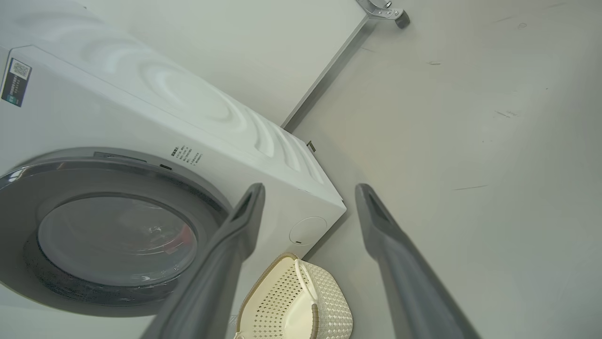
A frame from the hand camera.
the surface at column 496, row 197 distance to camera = 41.1 centimetres
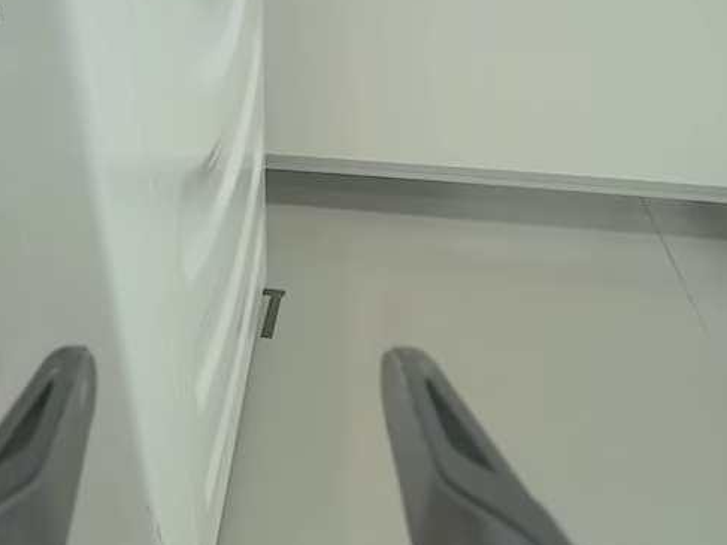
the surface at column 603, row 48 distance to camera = 79.5 centimetres
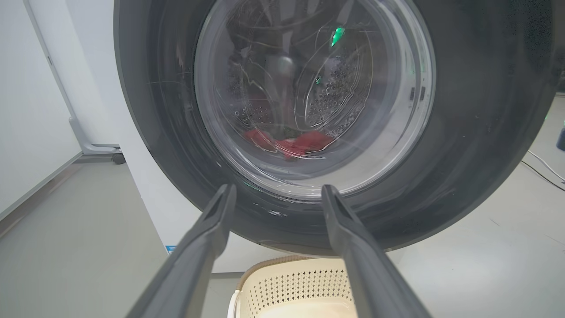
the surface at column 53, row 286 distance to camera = 50.5 centimetres
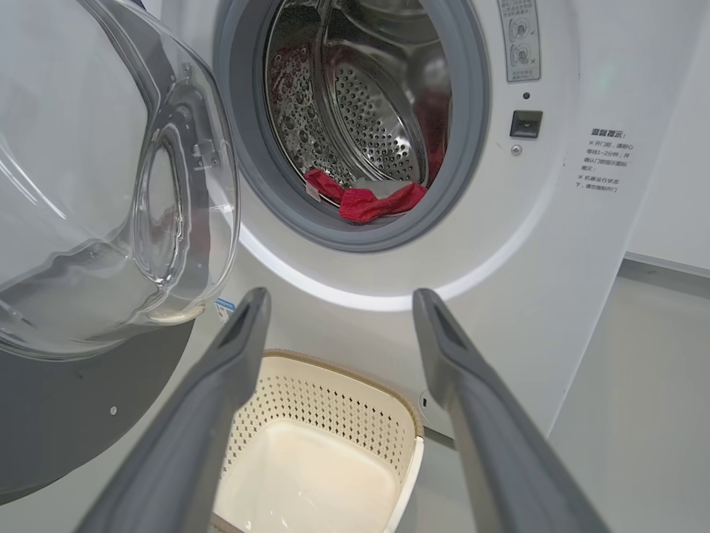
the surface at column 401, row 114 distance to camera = 72.5 centimetres
